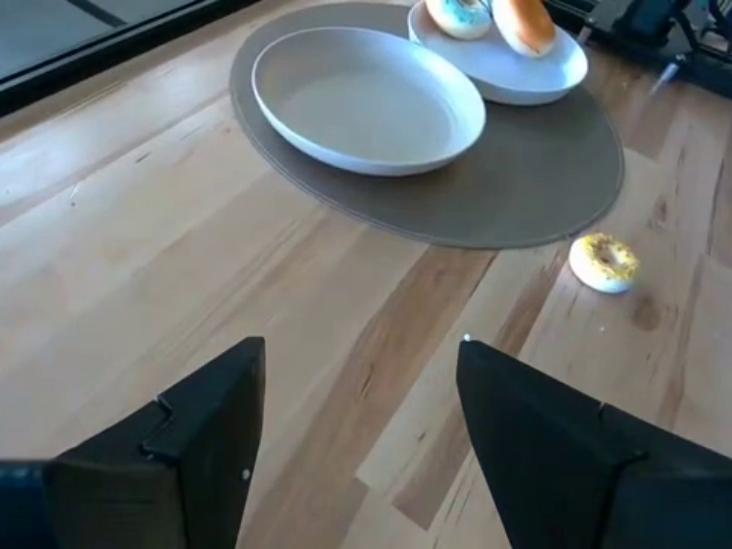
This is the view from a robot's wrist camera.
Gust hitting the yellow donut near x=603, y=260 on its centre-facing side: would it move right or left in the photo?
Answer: right
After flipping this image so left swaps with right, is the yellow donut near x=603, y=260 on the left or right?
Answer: left
